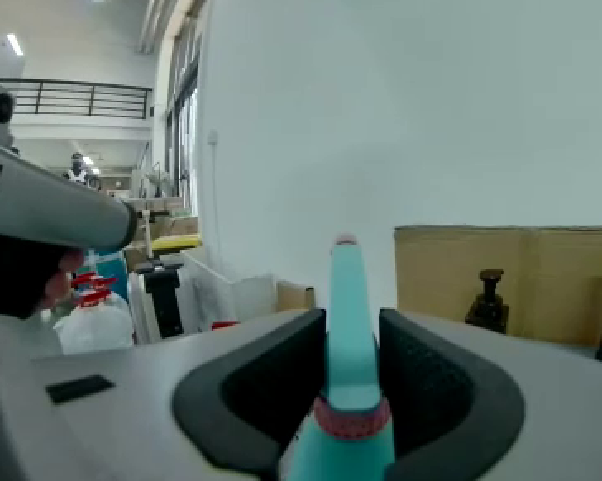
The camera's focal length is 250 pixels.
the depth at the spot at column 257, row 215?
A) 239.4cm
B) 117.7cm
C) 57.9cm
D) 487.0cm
B
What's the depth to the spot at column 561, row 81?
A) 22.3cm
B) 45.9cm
A
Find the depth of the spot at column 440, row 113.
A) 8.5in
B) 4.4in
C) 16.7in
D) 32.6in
C
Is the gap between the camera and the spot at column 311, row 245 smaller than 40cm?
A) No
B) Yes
A
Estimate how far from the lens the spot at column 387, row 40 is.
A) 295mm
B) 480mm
B
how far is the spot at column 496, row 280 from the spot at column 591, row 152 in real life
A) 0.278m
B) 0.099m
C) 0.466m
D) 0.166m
A
